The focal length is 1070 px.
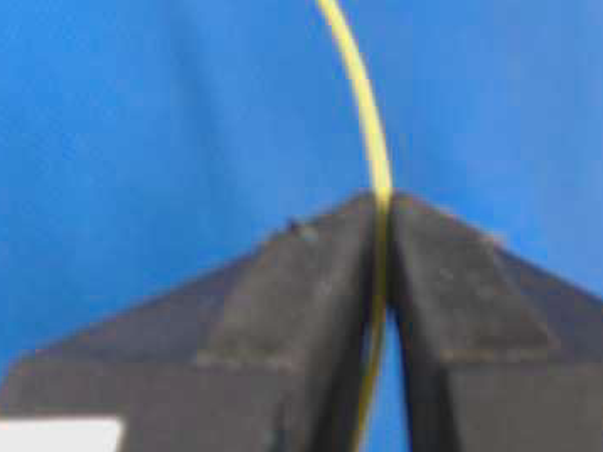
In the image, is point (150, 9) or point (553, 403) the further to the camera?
point (150, 9)

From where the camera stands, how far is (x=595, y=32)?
0.20 m

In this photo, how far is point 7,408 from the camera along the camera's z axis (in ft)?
0.25

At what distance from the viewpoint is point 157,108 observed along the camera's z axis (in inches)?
7.56

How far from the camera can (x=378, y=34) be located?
0.20 meters

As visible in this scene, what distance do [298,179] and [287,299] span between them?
0.10 metres

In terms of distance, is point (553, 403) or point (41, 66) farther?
point (41, 66)

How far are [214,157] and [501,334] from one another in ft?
0.36

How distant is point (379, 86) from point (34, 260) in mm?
69

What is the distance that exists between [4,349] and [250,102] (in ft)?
0.20

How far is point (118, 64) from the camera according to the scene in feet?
0.63

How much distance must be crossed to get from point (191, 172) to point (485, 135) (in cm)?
5.5

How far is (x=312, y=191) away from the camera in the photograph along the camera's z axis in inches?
7.62

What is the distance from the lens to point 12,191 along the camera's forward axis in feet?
0.62

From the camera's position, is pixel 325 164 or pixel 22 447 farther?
pixel 325 164

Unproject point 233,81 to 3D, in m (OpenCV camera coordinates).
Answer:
(-0.012, -0.026, 0.195)

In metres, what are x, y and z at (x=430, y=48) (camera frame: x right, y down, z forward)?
(0.024, -0.034, 0.200)

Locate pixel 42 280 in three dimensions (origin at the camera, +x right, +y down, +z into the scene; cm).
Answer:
(-4.4, 0.9, 18.6)

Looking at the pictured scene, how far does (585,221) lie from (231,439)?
0.14 m

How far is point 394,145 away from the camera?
197 millimetres

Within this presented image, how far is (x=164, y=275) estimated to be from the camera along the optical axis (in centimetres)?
18.9
